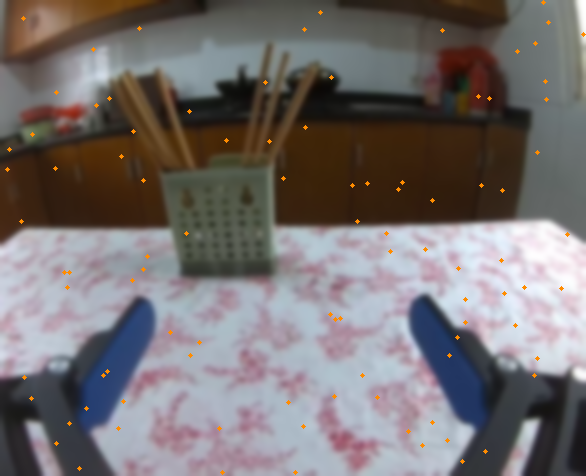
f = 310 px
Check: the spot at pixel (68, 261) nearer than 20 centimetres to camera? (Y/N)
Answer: N
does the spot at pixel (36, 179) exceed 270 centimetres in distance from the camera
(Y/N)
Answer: N
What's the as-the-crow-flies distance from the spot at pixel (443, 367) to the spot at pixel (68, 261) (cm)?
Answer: ~52 centimetres
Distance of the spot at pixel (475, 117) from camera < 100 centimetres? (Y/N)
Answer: N
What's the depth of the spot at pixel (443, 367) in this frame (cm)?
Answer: ~8 centimetres
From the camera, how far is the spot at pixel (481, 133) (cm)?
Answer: ~141 centimetres
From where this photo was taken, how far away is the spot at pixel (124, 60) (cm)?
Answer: ~166 centimetres
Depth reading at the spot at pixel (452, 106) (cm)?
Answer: ~169 centimetres
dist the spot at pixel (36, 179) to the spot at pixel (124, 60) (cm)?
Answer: ~103 centimetres
